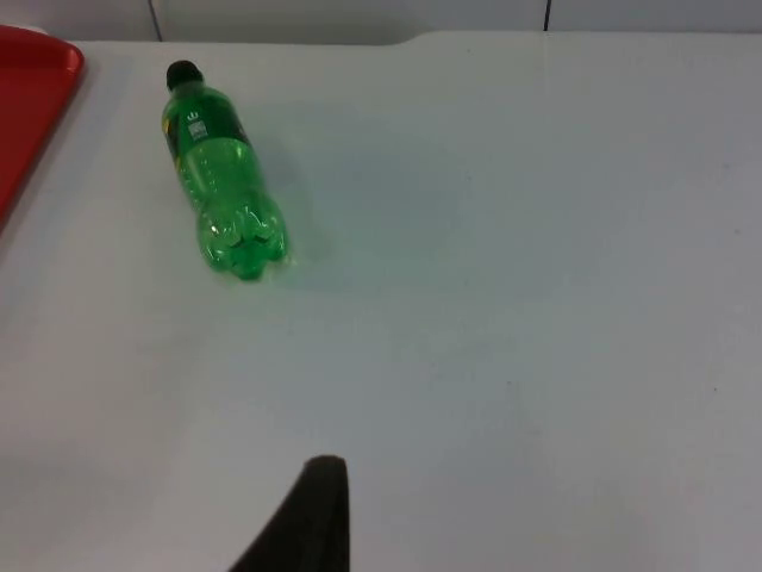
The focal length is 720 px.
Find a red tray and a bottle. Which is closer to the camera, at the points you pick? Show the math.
Red tray: pixel (41, 66), depth ≈ 70.5 cm
Bottle: pixel (239, 227), depth ≈ 50.0 cm
Compare the depths: 50.0 < 70.5
Closer: bottle
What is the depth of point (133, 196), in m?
0.59
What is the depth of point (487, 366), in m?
0.47
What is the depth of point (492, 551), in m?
0.40
